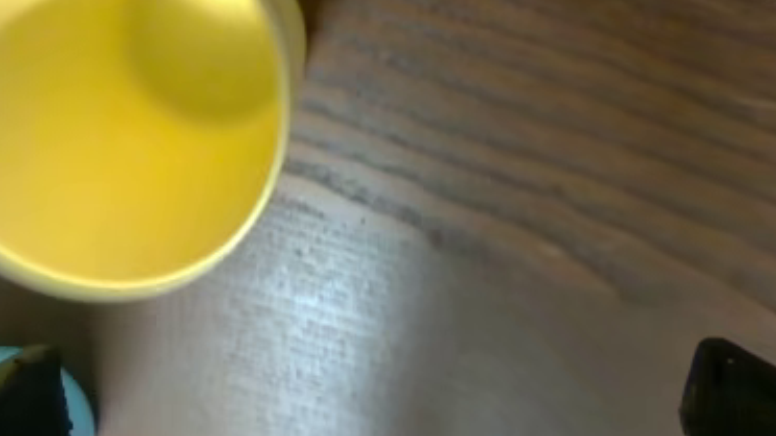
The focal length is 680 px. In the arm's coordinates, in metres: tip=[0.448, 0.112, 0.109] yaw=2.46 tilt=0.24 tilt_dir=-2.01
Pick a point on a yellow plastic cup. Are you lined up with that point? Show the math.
Yellow plastic cup: pixel (86, 36)
Going straight down, the gripper lands at: (381, 167)
Offset right in the image ~ -0.078 m
Offset up in the image ~ 0.041 m
Image right, in the arm's axes = (cos(yaw), sin(yaw)) = (cos(2.46), sin(2.46)) = (-0.777, 0.630)
Image up, in the arm's axes = (-sin(yaw), cos(yaw)) = (-0.630, -0.777)
Move = offset right * image right + offset up * image up = -0.078 * (-0.777, 0.630) + 0.041 * (-0.630, -0.777) = (0.035, -0.081) m
Target = tip + move = (0.448, 0.112) + (0.035, -0.081) = (0.483, 0.031) m
Distance to move = sqrt(0.035**2 + (-0.081)**2) = 0.088 m
Lined up (within 0.02 m)? 0.088 >= 0.02, so no
